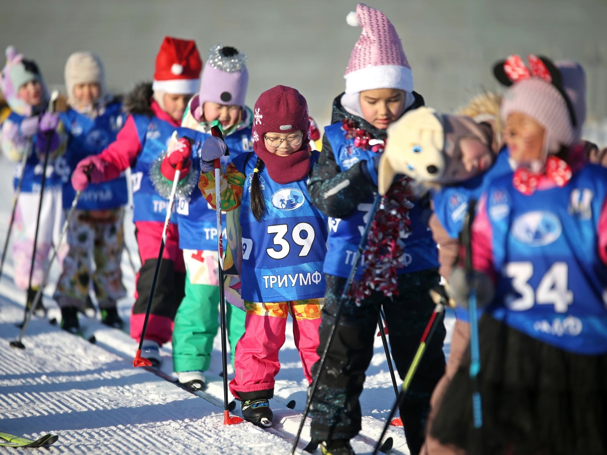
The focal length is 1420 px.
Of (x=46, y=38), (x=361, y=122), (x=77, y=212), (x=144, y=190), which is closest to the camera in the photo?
(x=361, y=122)

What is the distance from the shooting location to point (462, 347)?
5.15 m

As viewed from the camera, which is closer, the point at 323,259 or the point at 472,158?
the point at 472,158

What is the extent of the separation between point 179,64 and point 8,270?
679 cm

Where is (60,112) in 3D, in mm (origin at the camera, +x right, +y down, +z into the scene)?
(-2238, -1058, 13039)

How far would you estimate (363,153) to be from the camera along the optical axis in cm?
618

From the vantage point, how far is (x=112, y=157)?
416 inches

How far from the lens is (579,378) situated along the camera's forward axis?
180 inches

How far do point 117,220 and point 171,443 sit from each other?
615 centimetres

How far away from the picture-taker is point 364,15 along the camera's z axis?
21.2 ft

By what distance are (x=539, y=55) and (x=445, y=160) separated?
0.51 meters

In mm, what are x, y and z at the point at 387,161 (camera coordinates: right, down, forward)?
(314, -247, 5281)

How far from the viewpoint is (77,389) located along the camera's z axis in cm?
886

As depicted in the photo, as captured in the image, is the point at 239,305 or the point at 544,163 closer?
the point at 544,163

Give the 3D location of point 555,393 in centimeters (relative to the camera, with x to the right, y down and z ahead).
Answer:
(81, 54, 456)

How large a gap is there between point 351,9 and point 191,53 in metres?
32.4

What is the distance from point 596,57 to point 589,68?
1258 millimetres

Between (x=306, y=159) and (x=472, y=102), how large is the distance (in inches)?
76.9

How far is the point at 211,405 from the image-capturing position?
8250 millimetres

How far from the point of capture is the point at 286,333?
11961mm

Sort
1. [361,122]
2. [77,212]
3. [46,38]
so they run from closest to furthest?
[361,122] → [77,212] → [46,38]

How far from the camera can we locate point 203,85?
31.1 feet

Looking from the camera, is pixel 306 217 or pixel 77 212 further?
pixel 77 212
